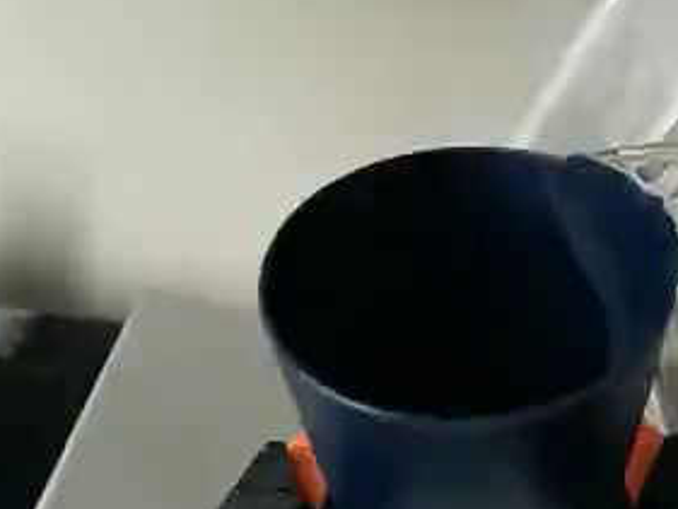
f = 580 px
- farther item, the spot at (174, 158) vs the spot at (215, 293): The spot at (215, 293)
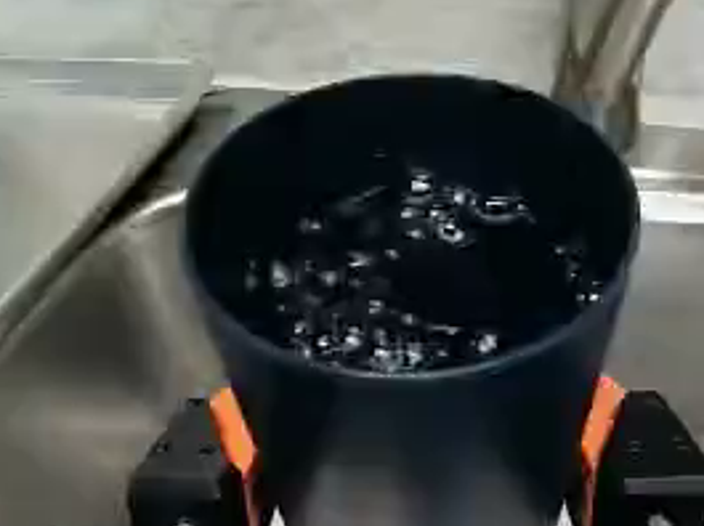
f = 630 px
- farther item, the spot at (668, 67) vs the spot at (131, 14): The spot at (131, 14)
